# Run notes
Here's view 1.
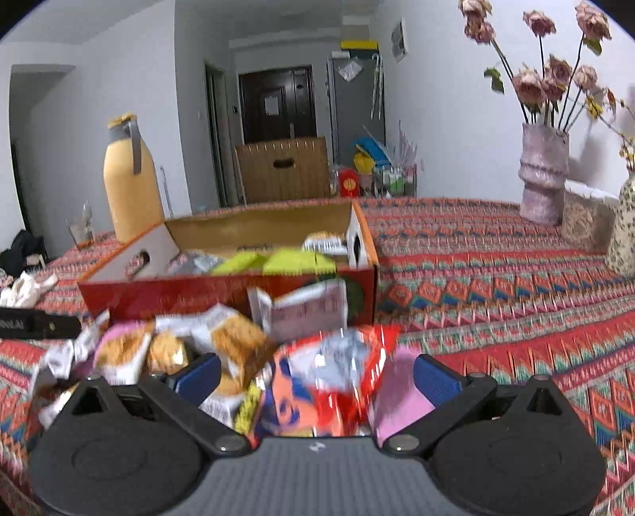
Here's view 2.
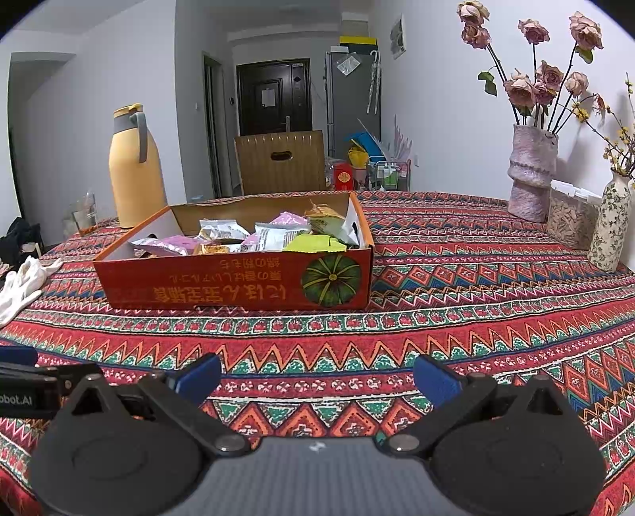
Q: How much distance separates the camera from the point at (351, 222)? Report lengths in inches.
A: 16.9 inches
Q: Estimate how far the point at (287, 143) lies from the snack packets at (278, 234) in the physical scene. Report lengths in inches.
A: 42.3 inches
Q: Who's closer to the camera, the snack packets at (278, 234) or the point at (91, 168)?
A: the snack packets at (278, 234)
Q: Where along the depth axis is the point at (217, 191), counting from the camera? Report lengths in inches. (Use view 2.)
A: 142.8 inches
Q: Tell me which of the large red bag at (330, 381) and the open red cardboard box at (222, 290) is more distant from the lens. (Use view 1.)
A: the open red cardboard box
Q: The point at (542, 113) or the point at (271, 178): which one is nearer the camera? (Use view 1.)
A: the point at (542, 113)
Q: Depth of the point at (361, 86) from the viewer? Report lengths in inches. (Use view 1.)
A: 99.5 inches
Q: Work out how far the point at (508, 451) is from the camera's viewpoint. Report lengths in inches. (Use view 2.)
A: 1.8 inches
